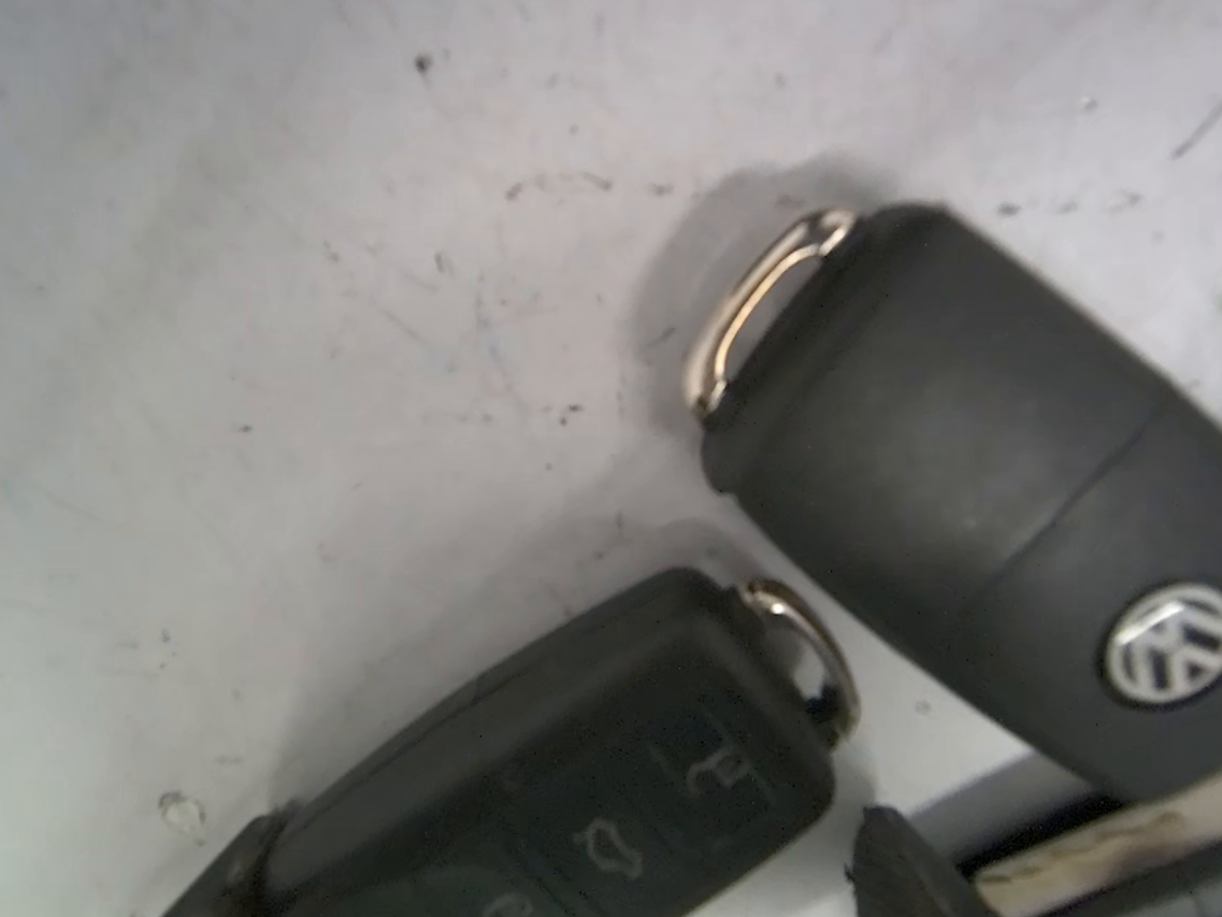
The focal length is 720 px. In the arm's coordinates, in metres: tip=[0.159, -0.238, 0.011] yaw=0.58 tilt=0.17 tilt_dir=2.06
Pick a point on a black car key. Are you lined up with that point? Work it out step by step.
Black car key: at (617, 770)
Spot straight below the gripper: (544, 835)
Offset right in the picture ≈ 0.007 m
Offset up in the picture ≈ 0.024 m
Picture right, in the arm's axes = (cos(yaw), sin(yaw)) = (cos(0.58), sin(0.58)) = (0.836, 0.548)
Picture up, in the arm's axes = (-sin(yaw), cos(yaw)) = (-0.548, 0.836)
Move = offset right × picture right + offset up × picture up = 0.007 × (0.836, 0.548) + 0.024 × (-0.548, 0.836) = (-0.007, 0.024) m
Goal = tip + move = (0.159, -0.238) + (-0.007, 0.024) = (0.152, -0.214) m
Distance to move = √((-0.007)² + 0.024²) = 0.025 m
Lined up (within 0.02 m)? 0.025 ≥ 0.02, so no
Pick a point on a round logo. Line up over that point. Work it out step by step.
Round logo: at (1176, 640)
Spot straight below the gripper: (544, 835)
Offset right in the picture ≈ 0.058 m
Offset up in the picture ≈ 0.038 m
Picture right, in the arm's axes = (cos(yaw), sin(yaw)) = (cos(0.58), sin(0.58)) = (0.836, 0.548)
Picture up, in the arm's axes = (-sin(yaw), cos(yaw)) = (-0.548, 0.836)
Move = offset right × picture right + offset up × picture up = 0.058 × (0.836, 0.548) + 0.038 × (-0.548, 0.836) = (0.028, 0.064) m
Goal = tip + move = (0.159, -0.238) + (0.028, 0.064) = (0.187, -0.174) m
Distance to move = √(0.028² + 0.064²) = 0.070 m
Lined up already (within 0.02 m)? 0.070 ≥ 0.02, so no
